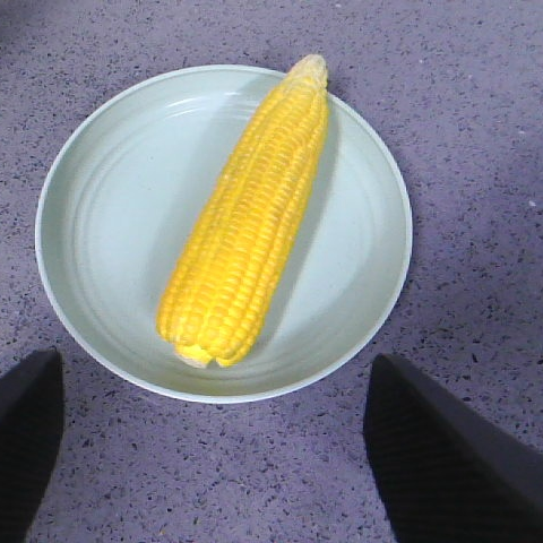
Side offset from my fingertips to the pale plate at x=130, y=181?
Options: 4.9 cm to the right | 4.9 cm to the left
4.9 cm to the left
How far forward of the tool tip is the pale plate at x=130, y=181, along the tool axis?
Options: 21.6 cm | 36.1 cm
21.6 cm
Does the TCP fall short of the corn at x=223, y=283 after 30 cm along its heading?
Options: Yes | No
No
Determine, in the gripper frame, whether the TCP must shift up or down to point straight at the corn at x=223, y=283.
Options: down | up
down
